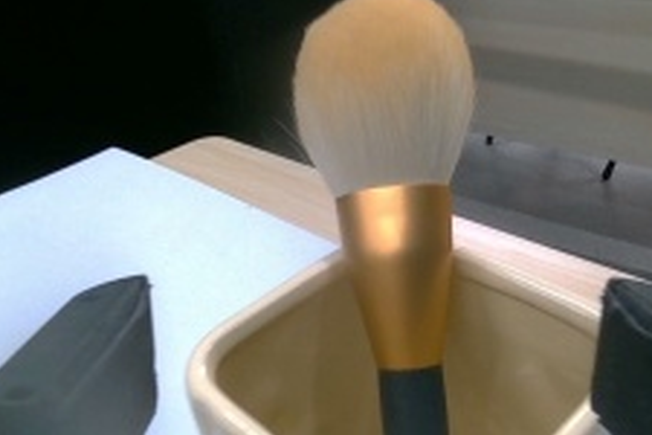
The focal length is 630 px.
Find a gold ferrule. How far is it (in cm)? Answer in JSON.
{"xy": [392, 216], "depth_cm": 15.3}
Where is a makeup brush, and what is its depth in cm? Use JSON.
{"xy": [383, 88], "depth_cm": 14.6}
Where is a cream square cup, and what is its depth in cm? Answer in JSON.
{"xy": [282, 378], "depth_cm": 17.0}
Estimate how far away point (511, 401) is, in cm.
17.3
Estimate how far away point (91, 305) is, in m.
0.086
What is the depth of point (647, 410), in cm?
8.2
